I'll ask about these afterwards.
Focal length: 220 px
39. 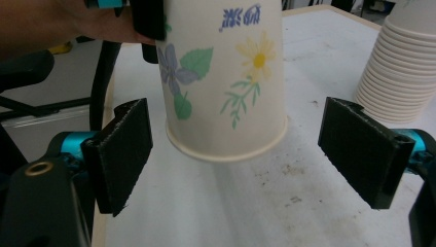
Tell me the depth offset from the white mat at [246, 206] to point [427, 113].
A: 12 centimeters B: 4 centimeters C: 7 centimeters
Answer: C
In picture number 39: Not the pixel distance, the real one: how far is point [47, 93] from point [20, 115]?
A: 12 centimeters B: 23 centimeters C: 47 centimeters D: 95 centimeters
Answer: B
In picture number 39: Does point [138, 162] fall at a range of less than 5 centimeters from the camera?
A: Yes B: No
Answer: B
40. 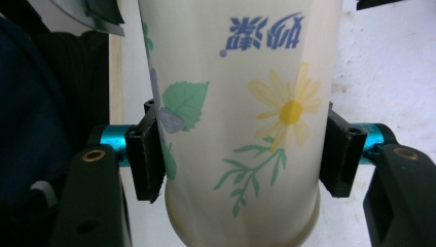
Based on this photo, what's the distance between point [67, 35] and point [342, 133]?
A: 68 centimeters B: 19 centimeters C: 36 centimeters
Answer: C
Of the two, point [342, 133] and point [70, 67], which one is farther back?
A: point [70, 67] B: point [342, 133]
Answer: A
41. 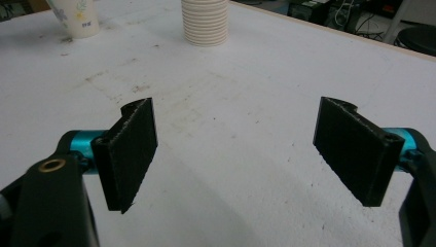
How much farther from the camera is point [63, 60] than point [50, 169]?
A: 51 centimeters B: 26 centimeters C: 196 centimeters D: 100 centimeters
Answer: B
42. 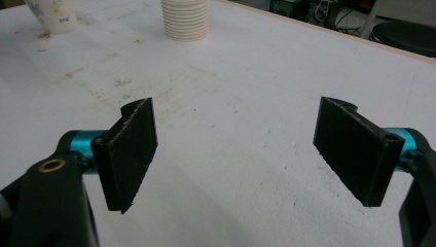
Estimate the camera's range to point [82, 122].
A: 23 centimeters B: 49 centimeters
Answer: A
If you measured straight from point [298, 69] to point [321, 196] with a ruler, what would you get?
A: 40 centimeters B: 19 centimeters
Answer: B
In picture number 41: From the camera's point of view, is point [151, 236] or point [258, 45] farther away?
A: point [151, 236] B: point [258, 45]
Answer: B
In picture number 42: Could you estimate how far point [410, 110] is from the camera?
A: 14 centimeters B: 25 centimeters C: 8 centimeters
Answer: B
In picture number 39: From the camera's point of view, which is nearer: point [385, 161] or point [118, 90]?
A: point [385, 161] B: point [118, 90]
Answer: A
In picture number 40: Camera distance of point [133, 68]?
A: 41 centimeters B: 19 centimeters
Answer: B
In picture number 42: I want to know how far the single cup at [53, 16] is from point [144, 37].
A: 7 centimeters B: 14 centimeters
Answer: B
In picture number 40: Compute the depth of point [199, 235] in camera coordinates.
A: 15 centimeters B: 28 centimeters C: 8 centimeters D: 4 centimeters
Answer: C
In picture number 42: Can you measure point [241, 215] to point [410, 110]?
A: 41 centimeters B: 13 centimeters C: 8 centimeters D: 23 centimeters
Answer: D
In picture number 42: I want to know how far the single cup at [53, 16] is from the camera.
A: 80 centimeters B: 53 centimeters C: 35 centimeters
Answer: C
